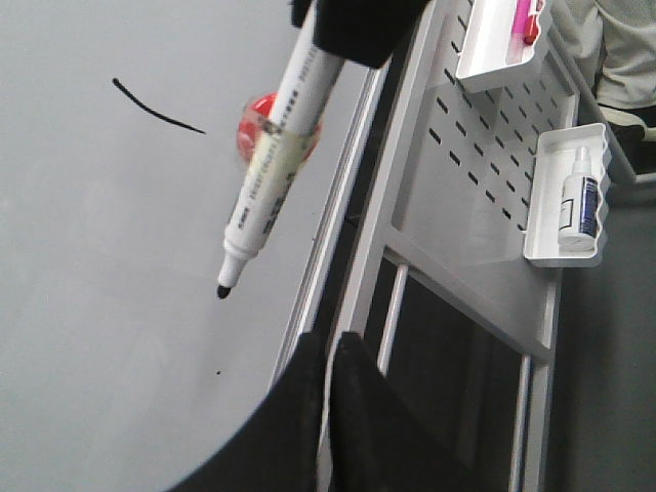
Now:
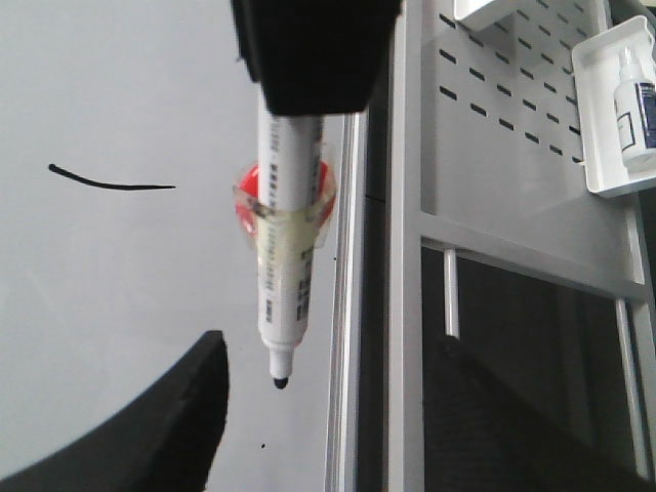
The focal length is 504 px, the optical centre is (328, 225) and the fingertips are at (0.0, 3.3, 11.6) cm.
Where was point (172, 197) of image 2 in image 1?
[200, 141]
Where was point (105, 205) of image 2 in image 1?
[144, 130]
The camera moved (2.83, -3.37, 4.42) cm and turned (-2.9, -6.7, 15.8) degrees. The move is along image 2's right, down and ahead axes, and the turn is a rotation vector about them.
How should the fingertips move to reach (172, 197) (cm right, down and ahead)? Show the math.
Match in image 1: (200, 141)
Lens distortion: small
Corrected for the turn = (200, 141) rotated by (2.9, 6.7, -15.8) degrees = (239, 147)
Shift in x = 239 − 172 = 67 px
Pixels from centre = 239 − 328 = -89 px
Depth = (focal length × move right − pixels from centre × move ahead) / shift = (504 × 2.83 − (-89) × 4.42) / 67 = (1426.32 − (-393.38)) / 67 = 1819.7 / 67 = 27.2 cm
Right of the camera = (x − centre x) × depth / focal length = (172 − 328) × 27.2 / 504 = -8.4 cm
Down from the camera = (y − centre y) × depth / focal length = (197 − 225) × 27.2 / 504 = -1.5 cm
From the fingertips = (right, down, depth) − fingertips = (-8.4, -1.5, 27.2) − (0.0, 3.3, 11.6) = (-8.4, -4.8, 15.6) cm
If I closed now, would that point be between the fingertips? no
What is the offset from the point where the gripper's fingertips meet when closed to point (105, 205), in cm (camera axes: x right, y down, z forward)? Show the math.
Match in image 1: (144, 130)
Lens distortion: small
Corrected for the turn = (144, 130) rotated by (2.9, 6.7, -15.8) degrees = (185, 152)
Shift in x = 185 − 105 = 80 px
Pixels from centre = 185 − 328 = -143 px
Depth = (focal length × move right − pixels from centre × move ahead) / shift = (504 × 2.83 − (-143) × 4.42) / 80 = (1426.32 − (-632.06)) / 80 = 2058.38 / 80 = 25.7 cm
Right of the camera = (x − centre x) × depth / focal length = (105 − 328) × 25.7 / 504 = -11.4 cm
Down from the camera = (y − centre y) × depth / focal length = (205 − 225) × 25.7 / 504 = -1.0 cm
From the fingertips = (right, down, depth) − fingertips = (-11.4, -1.0, 25.7) − (0.0, 3.3, 11.6) = (-11.4, -4.3, 14.1) cm
If I closed now, would that point be between the fingertips? no
